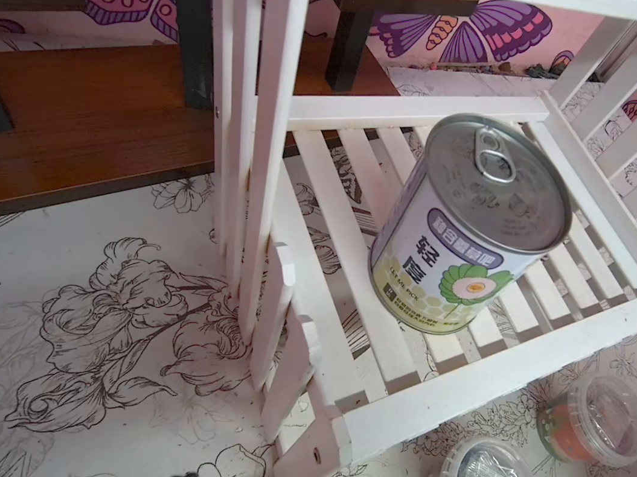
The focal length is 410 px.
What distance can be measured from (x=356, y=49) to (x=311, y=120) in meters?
0.222

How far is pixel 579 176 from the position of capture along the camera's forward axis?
0.314 metres

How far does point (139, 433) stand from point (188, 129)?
0.247 metres

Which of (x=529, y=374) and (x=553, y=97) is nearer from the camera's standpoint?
(x=529, y=374)

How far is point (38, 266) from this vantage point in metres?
0.337

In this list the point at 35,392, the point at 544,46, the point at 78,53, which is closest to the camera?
the point at 35,392

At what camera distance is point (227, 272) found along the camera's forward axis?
345mm

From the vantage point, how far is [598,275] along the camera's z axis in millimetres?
260

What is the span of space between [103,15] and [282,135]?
41.4 centimetres

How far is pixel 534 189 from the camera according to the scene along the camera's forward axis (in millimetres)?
175

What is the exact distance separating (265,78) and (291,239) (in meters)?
0.095

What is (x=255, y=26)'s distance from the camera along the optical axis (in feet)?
0.559

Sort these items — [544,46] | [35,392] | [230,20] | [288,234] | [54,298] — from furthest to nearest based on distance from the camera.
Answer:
[544,46] → [54,298] → [35,392] → [288,234] → [230,20]

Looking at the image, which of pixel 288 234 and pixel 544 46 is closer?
pixel 288 234

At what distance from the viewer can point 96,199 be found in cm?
37.5

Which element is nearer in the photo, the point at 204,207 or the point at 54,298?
the point at 54,298

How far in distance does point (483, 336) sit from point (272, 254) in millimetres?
128

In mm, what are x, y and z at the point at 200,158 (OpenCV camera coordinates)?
(-101, -65, 398)

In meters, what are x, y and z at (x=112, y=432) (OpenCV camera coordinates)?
(-0.130, 0.120, 0.286)

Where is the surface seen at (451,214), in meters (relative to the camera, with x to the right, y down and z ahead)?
(0.054, -0.009, 0.158)

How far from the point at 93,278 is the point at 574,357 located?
0.339 m

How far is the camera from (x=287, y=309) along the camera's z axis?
201 mm

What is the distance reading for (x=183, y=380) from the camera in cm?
30.9
